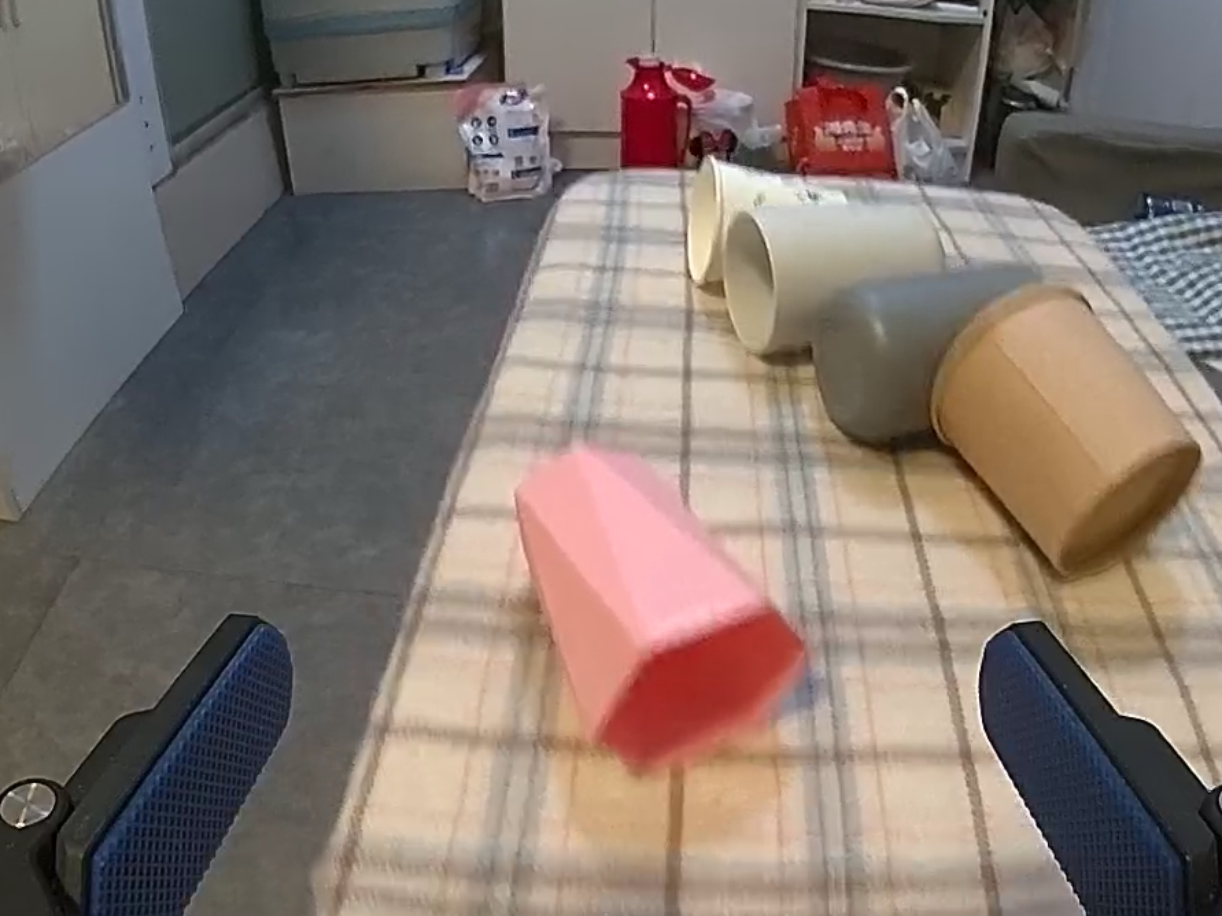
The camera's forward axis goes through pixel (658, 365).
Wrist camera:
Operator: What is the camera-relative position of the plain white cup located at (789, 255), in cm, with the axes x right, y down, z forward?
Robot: (7.3, -6.0, 38.8)
